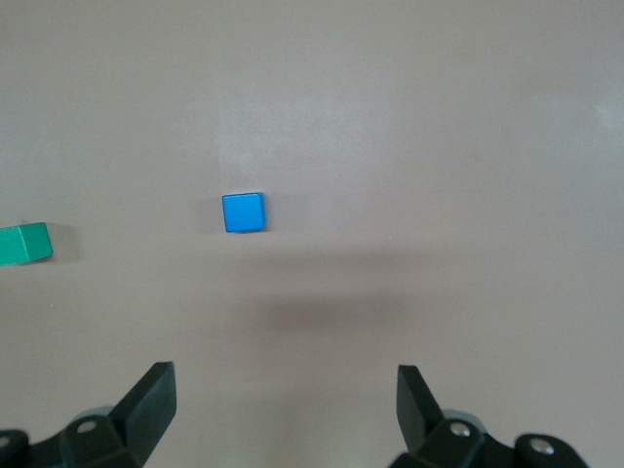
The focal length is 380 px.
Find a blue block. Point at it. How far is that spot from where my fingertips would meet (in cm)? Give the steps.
Where the fingertips would meet: at (289, 372), depth ~ 16.4 cm
Blue block: at (244, 209), depth ~ 50.8 cm
Ahead = object depth - fingertip depth = 50.8 - 16.4 = 34.4 cm
Right of the fingertips ~ -8.4 cm
Down from the fingertips ~ -9.5 cm
Straight-line distance = sqrt(ahead**2 + right**2 + down**2) = sqrt(34.4**2 + (-8.4)**2 + (-9.5)**2) = 36.7 cm
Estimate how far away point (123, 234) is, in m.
0.552
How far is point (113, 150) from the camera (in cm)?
53.5
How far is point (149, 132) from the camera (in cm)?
53.2
